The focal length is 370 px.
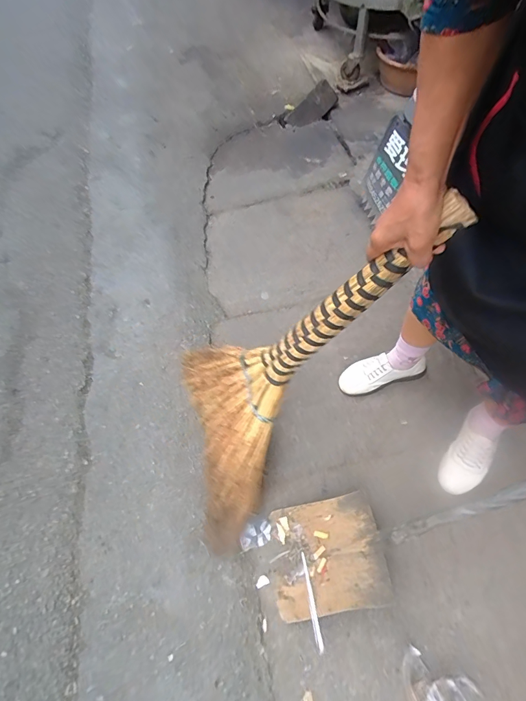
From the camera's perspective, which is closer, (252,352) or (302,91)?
(252,352)

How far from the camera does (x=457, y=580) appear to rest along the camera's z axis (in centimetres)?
73.8

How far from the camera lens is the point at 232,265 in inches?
48.57

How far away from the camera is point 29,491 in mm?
814

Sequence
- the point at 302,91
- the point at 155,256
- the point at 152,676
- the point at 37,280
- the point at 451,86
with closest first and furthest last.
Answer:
the point at 451,86 < the point at 152,676 < the point at 37,280 < the point at 155,256 < the point at 302,91

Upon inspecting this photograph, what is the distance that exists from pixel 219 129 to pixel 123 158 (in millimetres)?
437

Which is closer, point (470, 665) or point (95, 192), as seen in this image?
point (470, 665)

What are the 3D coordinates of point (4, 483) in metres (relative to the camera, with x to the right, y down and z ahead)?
(-0.570, 0.294, 0.814)

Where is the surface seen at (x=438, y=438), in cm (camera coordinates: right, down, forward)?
(41.8, 21.1, 87.9)

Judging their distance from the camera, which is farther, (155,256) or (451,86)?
(155,256)

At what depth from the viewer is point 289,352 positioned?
61.2cm

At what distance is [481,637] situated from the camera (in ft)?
2.285

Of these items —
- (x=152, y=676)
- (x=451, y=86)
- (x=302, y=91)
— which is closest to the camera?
(x=451, y=86)

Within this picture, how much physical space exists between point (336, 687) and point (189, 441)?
0.553 m

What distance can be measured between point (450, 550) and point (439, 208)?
71.1 centimetres

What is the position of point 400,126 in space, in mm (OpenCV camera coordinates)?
(378, -619, 1020)

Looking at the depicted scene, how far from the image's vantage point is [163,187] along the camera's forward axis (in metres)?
1.310

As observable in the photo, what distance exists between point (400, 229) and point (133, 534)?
776mm

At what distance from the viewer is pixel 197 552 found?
0.773 metres

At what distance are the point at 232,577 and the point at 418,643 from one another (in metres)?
0.374

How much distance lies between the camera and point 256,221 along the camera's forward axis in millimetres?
1326

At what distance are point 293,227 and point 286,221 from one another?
0.038 m

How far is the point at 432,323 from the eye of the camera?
73.3cm
